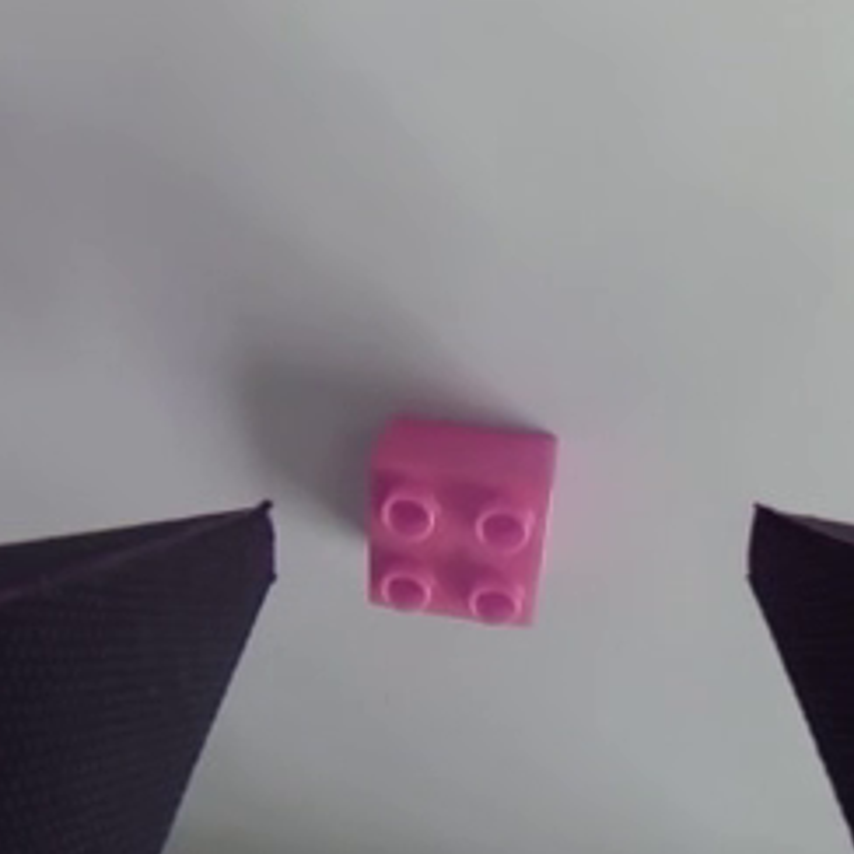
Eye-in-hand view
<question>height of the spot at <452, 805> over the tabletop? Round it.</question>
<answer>around 0 centimeters</answer>
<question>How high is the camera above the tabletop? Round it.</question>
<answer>around 14 centimeters</answer>
